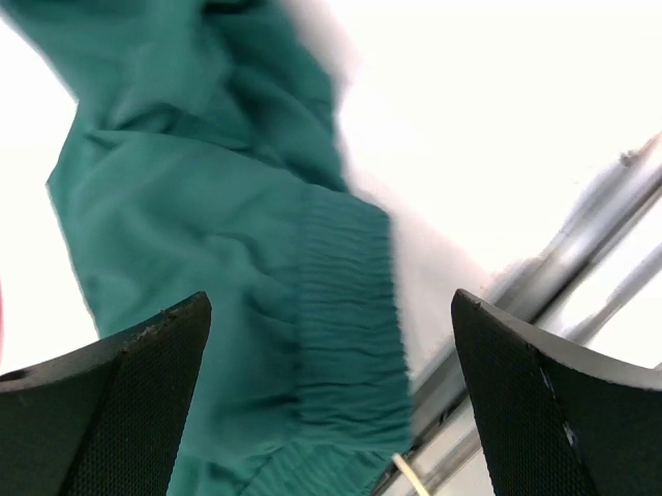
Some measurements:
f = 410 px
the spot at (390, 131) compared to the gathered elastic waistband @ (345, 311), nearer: The gathered elastic waistband @ (345, 311)
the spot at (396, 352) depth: 0.18 m
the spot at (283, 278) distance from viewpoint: 0.18 m
